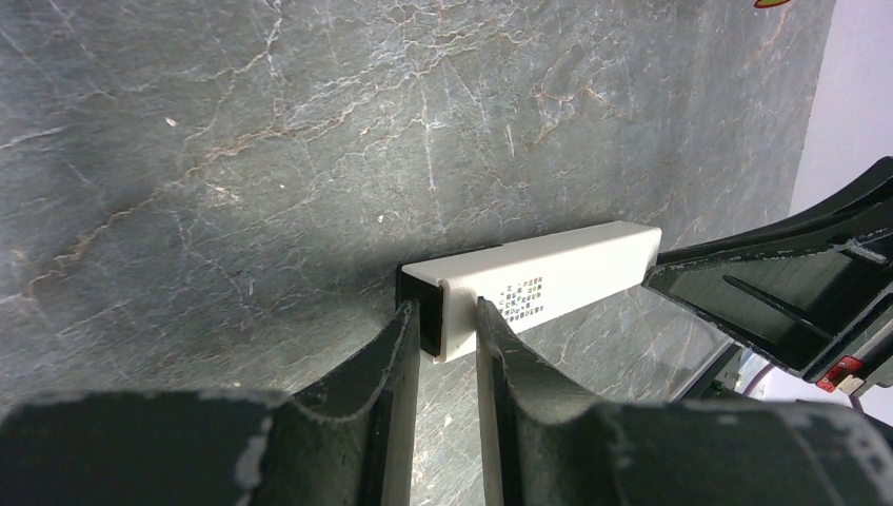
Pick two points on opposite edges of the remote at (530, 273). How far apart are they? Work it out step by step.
Actual span ≈ 3.4 cm
Edge pixels: (524, 239), (541, 323)
Span in pixels = √((541 − 524)² + (323 − 239)²) = 86 px
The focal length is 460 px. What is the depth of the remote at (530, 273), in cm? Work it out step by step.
Depth = focal length × actual span / span in pixels = 460 × 3.4 / 86 = 18.2 cm
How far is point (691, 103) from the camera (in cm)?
28.6
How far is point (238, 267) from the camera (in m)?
0.119
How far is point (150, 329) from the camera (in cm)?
10.8
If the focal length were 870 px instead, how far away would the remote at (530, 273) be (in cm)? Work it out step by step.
Depth = focal length × actual span / span in pixels = 870 × 3.4 / 86 = 34.4 cm
